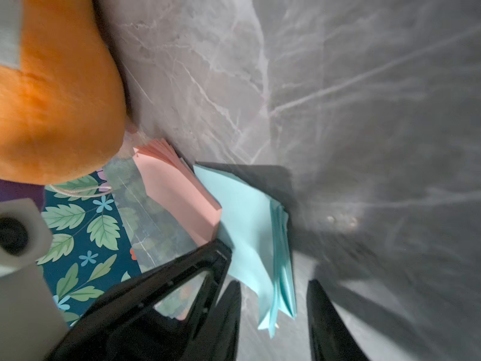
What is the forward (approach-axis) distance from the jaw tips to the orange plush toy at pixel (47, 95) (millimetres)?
61 mm

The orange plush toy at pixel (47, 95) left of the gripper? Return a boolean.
true

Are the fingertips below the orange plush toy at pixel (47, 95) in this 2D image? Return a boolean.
true

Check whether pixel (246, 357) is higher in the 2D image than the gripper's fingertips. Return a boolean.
false

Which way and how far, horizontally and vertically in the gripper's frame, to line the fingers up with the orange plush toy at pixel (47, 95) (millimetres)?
130 mm to the left / 74 mm up

